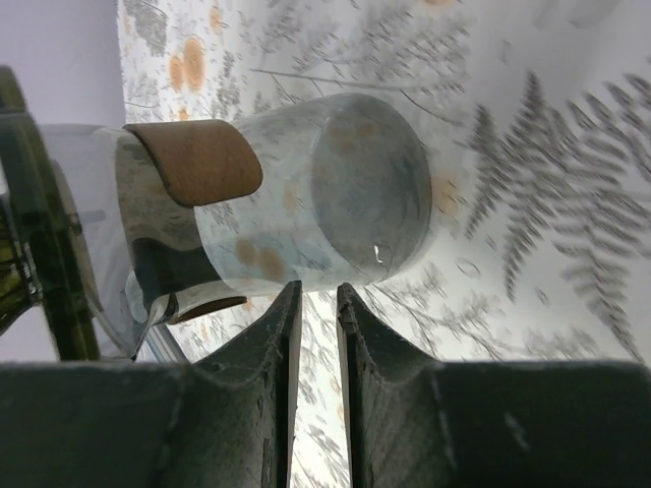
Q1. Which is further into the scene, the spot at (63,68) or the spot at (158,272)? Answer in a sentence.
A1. Of the pair the spot at (63,68) and the spot at (158,272), the one farther out is the spot at (63,68).

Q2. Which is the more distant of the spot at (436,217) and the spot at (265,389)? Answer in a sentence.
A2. For the spot at (436,217) versus the spot at (265,389), the deeper object is the spot at (436,217).

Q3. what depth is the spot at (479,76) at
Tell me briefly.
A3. The spot at (479,76) is at a depth of 14.0cm.

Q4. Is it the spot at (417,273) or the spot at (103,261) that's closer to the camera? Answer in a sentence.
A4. Checking the spot at (417,273) against the spot at (103,261), the one with less depth is the spot at (103,261).

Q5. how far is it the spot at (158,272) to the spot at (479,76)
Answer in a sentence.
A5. The spot at (479,76) lies at a distance from the spot at (158,272) of about 13.3cm.

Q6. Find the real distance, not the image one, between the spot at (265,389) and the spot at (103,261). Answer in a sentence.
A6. The spot at (265,389) and the spot at (103,261) sit about 8.9cm from each other.

